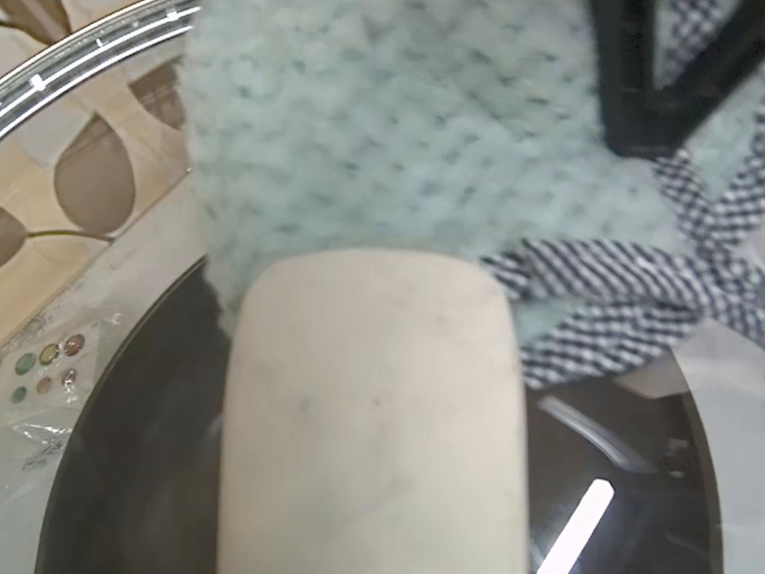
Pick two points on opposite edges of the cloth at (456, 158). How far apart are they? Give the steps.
Actual size: about 12.6 cm
Opposite edges: (185, 107), (764, 217)
Size in pixels = sqrt((764 - 185)^2 + (217 - 107)^2) = 589 px
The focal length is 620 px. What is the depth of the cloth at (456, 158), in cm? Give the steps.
Depth = focal length * actual size / size in pixels = 620 * 12.6 / 589 = 13.3 cm
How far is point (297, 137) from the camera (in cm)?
12.5
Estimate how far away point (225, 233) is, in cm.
12.6
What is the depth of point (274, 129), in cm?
12.6
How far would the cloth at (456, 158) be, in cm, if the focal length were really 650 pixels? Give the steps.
Depth = focal length * actual size / size in pixels = 650 * 12.6 / 589 = 13.9 cm
